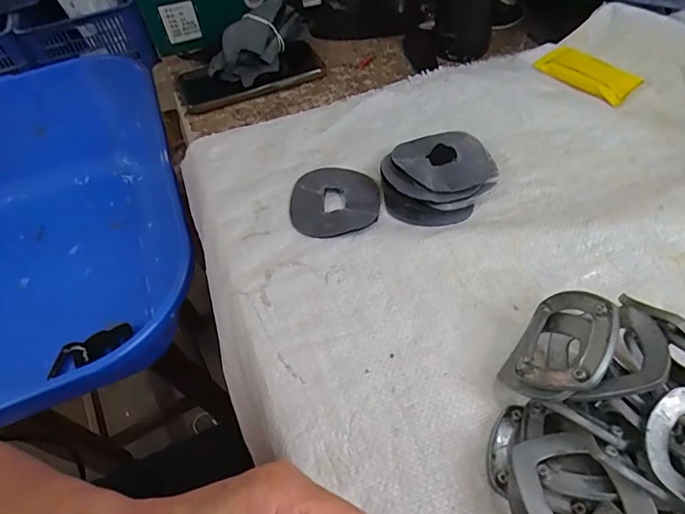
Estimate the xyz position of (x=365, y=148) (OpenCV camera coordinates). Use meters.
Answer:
(0.023, -0.106, 0.451)

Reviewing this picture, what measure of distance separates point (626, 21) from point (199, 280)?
98.0 centimetres

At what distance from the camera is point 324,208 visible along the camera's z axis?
0.398 metres

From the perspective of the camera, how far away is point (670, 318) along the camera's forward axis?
0.243m

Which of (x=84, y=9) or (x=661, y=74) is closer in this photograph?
(x=661, y=74)

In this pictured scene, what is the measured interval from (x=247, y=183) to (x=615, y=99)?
0.373 m

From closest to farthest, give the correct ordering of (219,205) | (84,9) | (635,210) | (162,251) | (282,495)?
1. (282,495)
2. (635,210)
3. (219,205)
4. (162,251)
5. (84,9)

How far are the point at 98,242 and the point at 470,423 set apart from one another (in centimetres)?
69.8

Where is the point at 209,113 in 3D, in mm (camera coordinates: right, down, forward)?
(-146, -157, 504)

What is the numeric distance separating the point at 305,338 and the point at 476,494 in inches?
5.65

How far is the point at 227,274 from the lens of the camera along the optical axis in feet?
1.205

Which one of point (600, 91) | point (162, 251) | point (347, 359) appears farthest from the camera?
point (162, 251)

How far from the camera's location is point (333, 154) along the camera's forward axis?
44.6 centimetres

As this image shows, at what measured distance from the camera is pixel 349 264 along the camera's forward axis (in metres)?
0.363

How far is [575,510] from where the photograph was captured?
0.811ft

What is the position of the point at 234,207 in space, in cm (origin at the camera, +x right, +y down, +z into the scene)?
(-9.6, -4.4, 40.8)

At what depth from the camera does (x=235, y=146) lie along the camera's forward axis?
460 mm

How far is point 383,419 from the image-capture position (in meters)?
0.289

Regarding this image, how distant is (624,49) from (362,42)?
30.0 cm

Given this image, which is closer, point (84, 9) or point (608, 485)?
point (608, 485)

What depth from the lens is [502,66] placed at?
1.697 feet

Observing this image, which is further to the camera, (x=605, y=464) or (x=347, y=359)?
(x=347, y=359)

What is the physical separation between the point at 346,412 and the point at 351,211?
17.1cm
